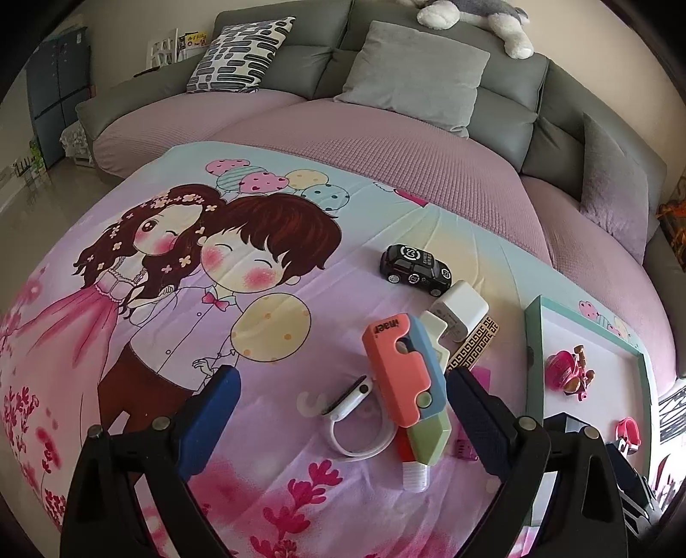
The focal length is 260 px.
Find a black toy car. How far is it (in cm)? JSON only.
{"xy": [416, 268], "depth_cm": 23.1}
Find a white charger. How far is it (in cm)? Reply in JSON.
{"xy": [461, 309], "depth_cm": 21.1}
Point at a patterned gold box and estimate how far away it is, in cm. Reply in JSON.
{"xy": [473, 343], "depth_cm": 20.5}
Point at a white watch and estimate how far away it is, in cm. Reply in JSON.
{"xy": [350, 406], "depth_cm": 15.0}
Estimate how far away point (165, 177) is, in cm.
30.0
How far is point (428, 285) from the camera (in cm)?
24.0
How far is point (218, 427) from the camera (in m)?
0.085
